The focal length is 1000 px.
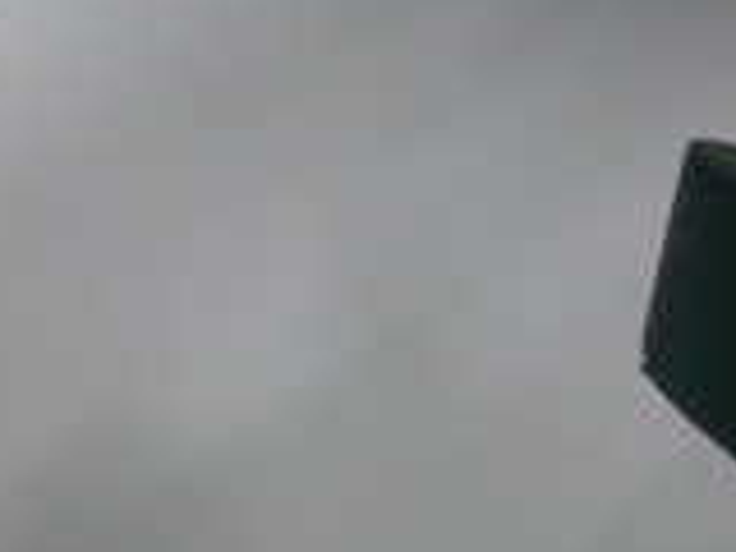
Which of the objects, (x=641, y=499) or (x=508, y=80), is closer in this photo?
(x=641, y=499)

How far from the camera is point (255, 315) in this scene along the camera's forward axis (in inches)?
6.11

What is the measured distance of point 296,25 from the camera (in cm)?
19.3

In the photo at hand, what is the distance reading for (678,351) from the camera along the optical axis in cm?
10.1

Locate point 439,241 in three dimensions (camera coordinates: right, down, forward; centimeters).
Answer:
(1.1, -0.6, 17.1)

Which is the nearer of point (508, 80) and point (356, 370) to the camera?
point (356, 370)

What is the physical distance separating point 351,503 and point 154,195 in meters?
0.059

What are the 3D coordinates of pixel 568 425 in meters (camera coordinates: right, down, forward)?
(0.028, 0.021, 0.157)

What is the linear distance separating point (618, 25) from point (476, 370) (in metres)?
0.089

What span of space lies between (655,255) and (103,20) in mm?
106

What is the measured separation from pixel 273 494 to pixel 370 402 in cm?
2.1

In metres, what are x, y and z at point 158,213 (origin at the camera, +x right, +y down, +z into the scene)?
(-0.034, -0.010, 0.162)

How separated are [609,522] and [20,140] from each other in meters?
0.108

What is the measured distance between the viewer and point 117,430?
14.0 cm

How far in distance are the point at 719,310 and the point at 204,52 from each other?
11.5cm

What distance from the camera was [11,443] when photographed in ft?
0.442

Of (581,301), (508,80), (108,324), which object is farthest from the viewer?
(508,80)

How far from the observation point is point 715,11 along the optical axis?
0.219 meters

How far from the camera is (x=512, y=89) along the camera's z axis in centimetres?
19.5

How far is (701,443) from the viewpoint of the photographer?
0.160 metres

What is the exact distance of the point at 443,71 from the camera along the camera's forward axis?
19.4 centimetres

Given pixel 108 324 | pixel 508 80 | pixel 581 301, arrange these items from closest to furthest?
pixel 108 324, pixel 581 301, pixel 508 80
